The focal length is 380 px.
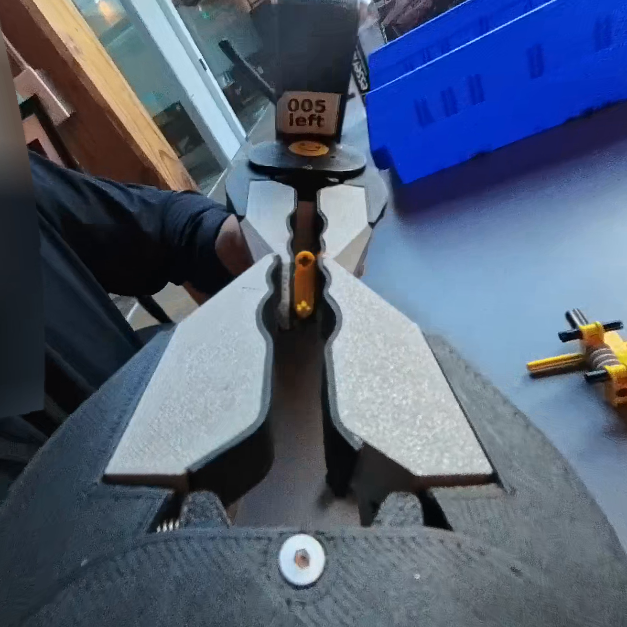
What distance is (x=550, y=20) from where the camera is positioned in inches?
11.50

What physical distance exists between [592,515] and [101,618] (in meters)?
0.069

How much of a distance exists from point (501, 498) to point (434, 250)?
0.262 meters

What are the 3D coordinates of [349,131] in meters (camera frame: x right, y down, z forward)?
(0.058, -0.314, 0.644)

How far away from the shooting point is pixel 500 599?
0.049 m

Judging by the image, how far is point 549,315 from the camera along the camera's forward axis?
217mm

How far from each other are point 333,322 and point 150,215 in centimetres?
37.7

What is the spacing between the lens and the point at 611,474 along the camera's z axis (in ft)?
0.509

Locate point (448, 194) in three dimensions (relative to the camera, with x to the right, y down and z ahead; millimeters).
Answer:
(124, -112, 355)

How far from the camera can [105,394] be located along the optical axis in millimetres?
77

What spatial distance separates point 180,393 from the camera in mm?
79

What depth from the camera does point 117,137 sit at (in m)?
0.940

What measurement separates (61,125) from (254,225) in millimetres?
1048

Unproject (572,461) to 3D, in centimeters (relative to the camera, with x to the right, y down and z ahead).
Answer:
(10.5, 5.9, 16.4)

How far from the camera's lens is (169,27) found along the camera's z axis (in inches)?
162.23

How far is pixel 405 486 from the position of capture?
2.59 inches

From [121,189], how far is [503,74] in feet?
1.273

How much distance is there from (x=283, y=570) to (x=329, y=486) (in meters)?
0.159
